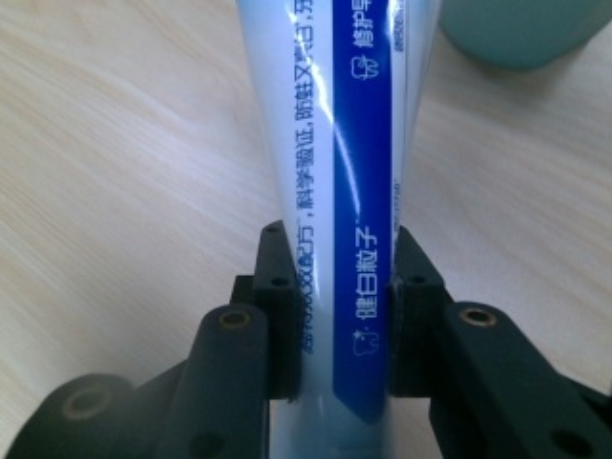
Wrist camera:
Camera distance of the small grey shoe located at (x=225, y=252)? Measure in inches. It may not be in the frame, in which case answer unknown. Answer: unknown
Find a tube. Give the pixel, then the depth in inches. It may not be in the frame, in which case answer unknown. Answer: (x=349, y=192), 3.1 inches
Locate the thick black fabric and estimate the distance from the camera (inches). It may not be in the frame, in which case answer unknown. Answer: unknown
